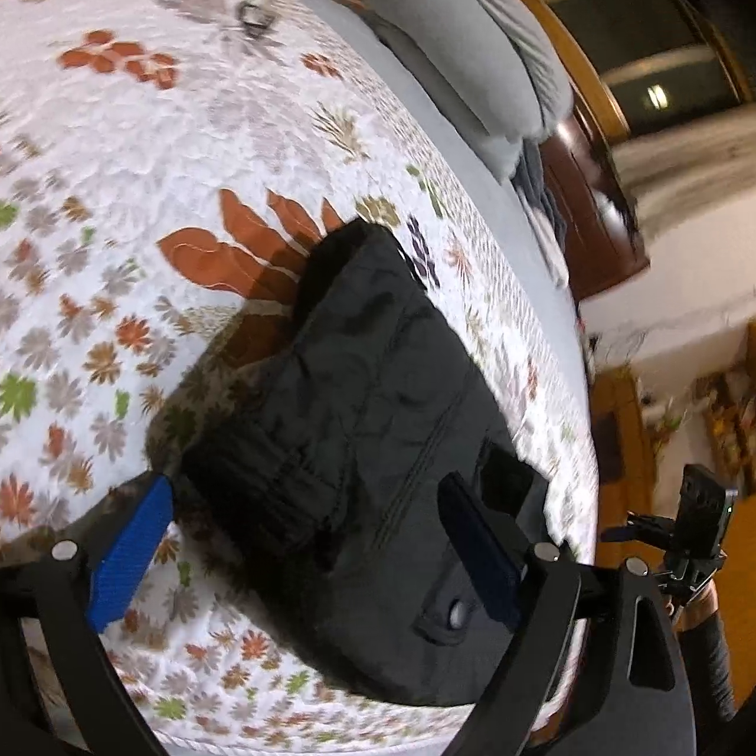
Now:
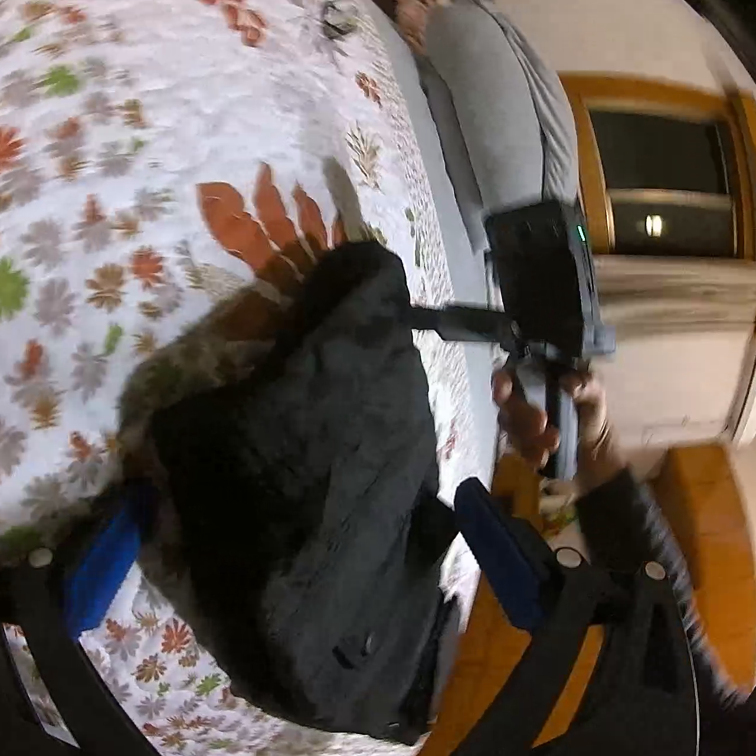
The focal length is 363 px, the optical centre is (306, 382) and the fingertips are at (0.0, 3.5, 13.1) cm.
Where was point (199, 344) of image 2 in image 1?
[205, 382]
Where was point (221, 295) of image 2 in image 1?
[215, 330]
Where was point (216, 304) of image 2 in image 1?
[212, 340]
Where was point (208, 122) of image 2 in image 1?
[150, 180]
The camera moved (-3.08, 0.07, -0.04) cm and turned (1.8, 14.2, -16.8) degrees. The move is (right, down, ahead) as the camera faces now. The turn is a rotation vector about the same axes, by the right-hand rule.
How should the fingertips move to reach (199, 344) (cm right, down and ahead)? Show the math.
Match in image 1: (205, 382)
Lens distortion: small
Corrected for the turn = (205, 382) rotated by (-1.8, -14.2, 16.8) degrees = (103, 347)
Shift in x = 103 - 199 = -96 px
Pixels from centre = 103 - 306 = -203 px
Depth = (focal length · move right - pixels from centre · move ahead) / shift = (363 · (-3.08) - (-203) · (-0.04)) / (-96) = (-1118.04 - 8.12) / (-96) = -1126.16 / (-96) = 11.7 cm
Right of the camera = (x - centre x) · depth / focal length = (199 - 306) · 11.7 / 363 = -3.4 cm
Down from the camera = (y - centre y) · depth / focal length = (344 - 382) · 11.7 / 363 = -1.2 cm
Offset = (right, down, depth) - fingertips = (-3.4, -1.2, 11.7) - (0.0, 3.5, 13.1) = (-3.4, -4.7, -1.4) cm
Between the fingers? no
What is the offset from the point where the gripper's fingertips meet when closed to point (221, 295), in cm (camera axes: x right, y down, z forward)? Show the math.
Match in image 1: (215, 330)
Lens distortion: small
Corrected for the turn = (215, 330) rotated by (-1.8, -14.2, 16.8) degrees = (133, 297)
Shift in x = 133 - 221 = -88 px
Pixels from centre = 133 - 306 = -173 px
Depth = (focal length · move right - pixels from centre · move ahead) / shift = (363 · (-3.08) - (-173) · (-0.04)) / (-88) = (-1118.04 - 6.92) / (-88) = -1124.96 / (-88) = 12.8 cm
Right of the camera ≈ -3.1 cm
Down from the camera ≈ -3.2 cm
Offset = (right, down, depth) - fingertips = (-3.1, -3.2, 12.8) - (0.0, 3.5, 13.1) = (-3.1, -6.7, -0.3) cm
Between the fingers? no
